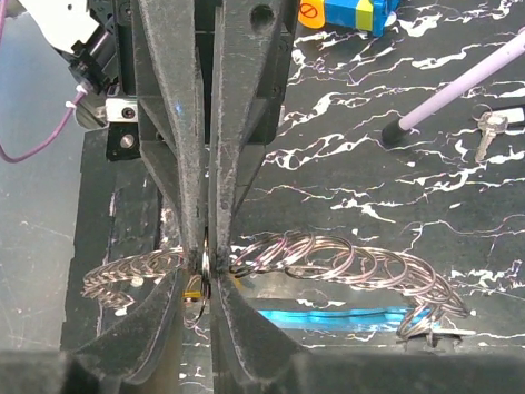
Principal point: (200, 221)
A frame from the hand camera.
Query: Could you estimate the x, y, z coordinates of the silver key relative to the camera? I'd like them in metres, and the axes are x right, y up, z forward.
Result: (0.290, 0.095, 0.427)
